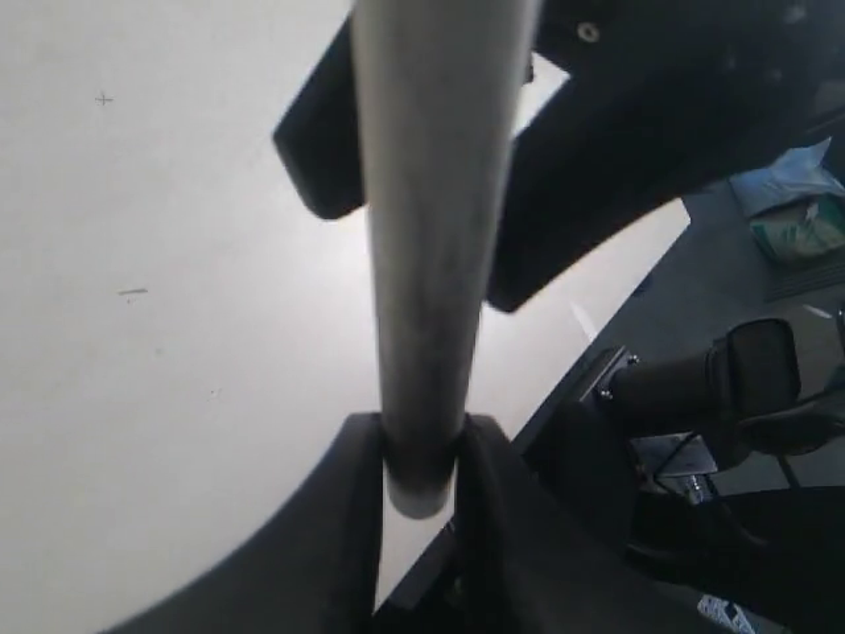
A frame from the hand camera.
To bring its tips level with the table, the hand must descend 22 cm.
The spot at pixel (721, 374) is 12 cm above the table.
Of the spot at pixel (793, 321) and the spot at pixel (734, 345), the spot at pixel (734, 345) is lower.
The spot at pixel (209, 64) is 0 cm above the table.
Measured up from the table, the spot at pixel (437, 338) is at 26 cm.
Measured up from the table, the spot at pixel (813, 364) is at 18 cm.
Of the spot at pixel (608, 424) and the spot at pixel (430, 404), the spot at pixel (430, 404) is higher.
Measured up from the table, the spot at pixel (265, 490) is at 0 cm.
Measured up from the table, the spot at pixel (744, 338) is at 14 cm.
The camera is 31 cm above the table.
